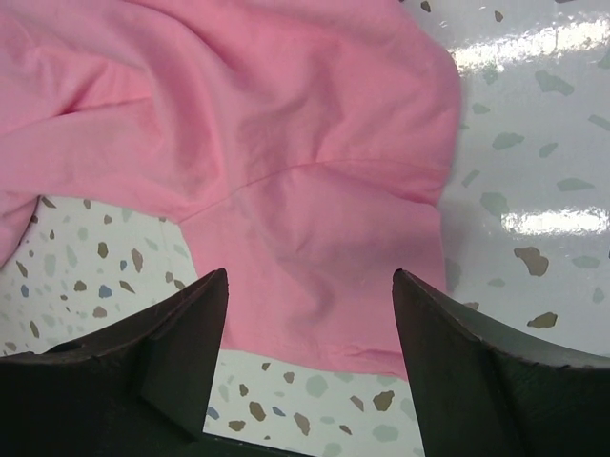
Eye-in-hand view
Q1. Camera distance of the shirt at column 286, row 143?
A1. about 229 millimeters

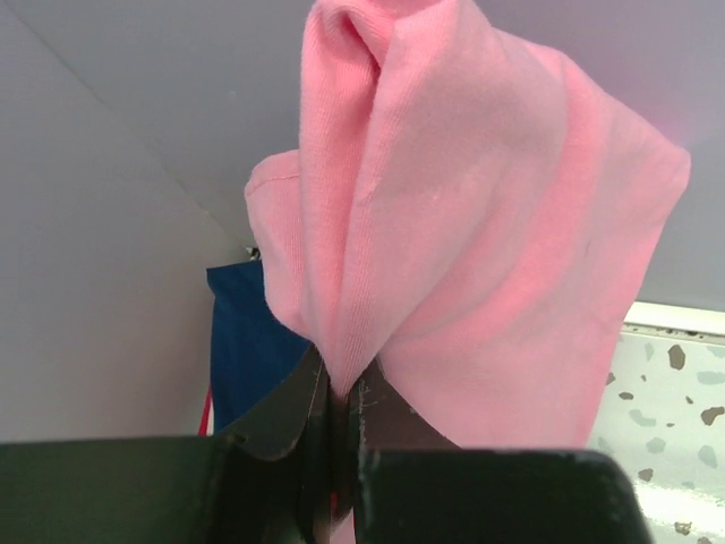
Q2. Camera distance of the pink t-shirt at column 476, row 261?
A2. about 142 millimeters

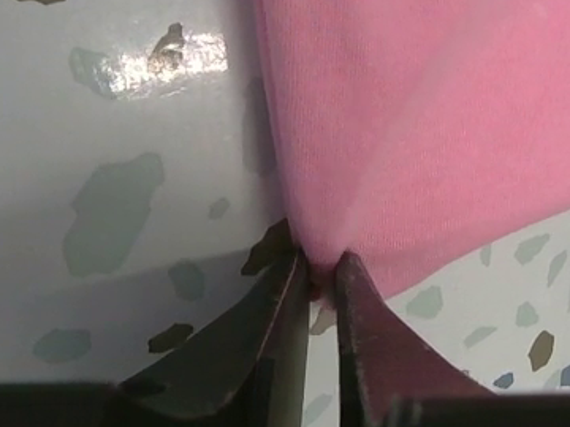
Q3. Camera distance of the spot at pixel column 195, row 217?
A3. about 136 millimeters

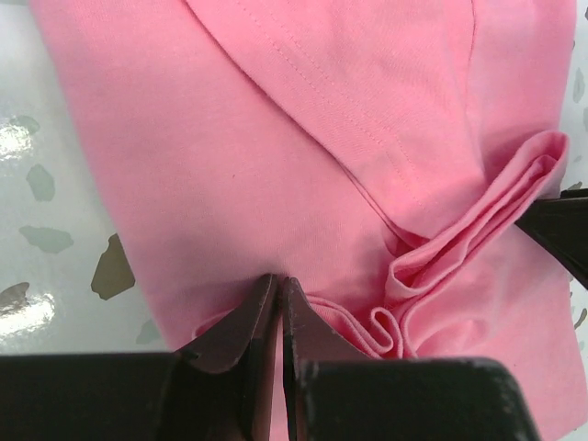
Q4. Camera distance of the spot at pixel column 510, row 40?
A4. about 168 millimeters

